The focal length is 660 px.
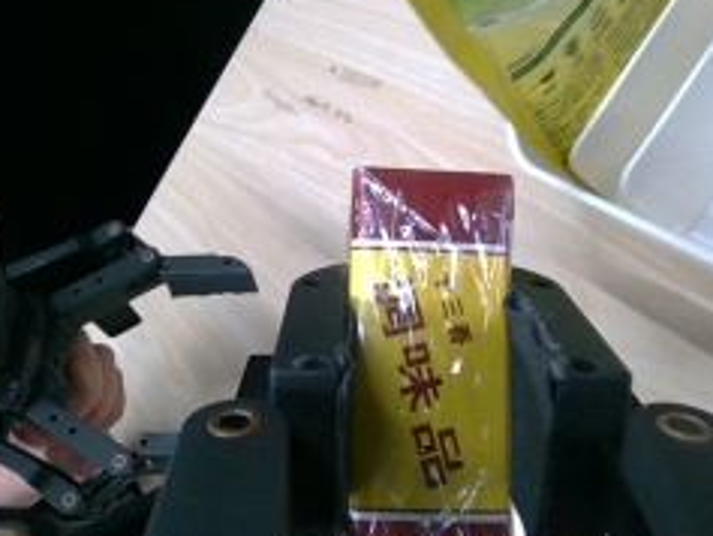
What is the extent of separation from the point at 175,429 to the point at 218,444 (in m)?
0.364

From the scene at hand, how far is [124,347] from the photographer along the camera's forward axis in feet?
1.548

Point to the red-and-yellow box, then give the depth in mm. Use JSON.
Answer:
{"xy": [431, 359], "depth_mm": 93}

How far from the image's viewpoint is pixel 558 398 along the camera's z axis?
0.243 feet

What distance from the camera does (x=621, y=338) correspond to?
0.253 metres

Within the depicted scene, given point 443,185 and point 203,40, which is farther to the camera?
point 203,40

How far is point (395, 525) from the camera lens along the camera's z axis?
0.294 feet

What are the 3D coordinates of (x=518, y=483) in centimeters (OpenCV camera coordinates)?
(2.2, 2.9, 8.7)

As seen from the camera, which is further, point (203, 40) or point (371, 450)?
point (203, 40)

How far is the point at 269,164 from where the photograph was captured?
429 mm

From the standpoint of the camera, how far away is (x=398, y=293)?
0.094m

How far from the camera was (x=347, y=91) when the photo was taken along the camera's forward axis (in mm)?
402

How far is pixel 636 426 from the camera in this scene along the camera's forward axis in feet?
0.228

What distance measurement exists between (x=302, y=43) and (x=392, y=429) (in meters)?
0.398

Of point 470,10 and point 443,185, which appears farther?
point 470,10

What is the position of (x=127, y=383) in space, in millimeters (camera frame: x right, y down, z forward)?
(-160, 81, 456)

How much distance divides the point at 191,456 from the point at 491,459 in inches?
1.77

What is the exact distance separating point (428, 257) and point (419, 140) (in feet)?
0.872
